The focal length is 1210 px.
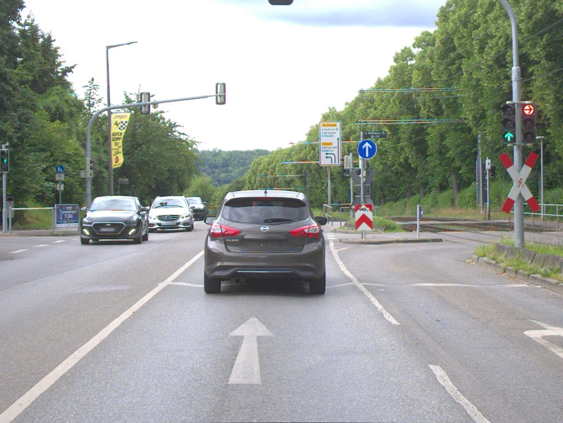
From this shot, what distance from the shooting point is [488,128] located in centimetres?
6856

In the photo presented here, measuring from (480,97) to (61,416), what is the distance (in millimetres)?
62958

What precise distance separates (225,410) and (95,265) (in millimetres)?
18198

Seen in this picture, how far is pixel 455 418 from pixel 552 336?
4.96 m

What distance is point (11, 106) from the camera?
50352 millimetres

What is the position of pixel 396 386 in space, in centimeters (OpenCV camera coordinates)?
(91, 137, 951)

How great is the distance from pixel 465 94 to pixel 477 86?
1.67 metres

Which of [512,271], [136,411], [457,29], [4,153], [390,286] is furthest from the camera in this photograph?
[457,29]

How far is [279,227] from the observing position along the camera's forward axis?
1664 centimetres

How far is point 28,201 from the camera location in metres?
51.0

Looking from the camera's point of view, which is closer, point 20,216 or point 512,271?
point 512,271

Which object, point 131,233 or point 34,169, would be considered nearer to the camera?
point 131,233

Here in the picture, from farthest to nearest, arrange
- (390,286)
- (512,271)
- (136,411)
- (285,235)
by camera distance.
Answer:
(512,271)
(390,286)
(285,235)
(136,411)

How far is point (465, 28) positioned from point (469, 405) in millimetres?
65789

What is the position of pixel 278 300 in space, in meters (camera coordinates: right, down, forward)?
(-0.05, 1.21, 16.67)

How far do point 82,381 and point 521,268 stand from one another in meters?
13.8

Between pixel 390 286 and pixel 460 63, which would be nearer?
pixel 390 286

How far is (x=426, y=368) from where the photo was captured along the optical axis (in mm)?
10194

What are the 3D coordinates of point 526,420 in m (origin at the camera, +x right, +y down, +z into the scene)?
(1.63, 1.38, 8.02)

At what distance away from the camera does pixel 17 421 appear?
796cm

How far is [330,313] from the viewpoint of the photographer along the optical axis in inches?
590

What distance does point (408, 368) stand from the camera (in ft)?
33.8

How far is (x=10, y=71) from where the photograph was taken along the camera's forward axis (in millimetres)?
49462
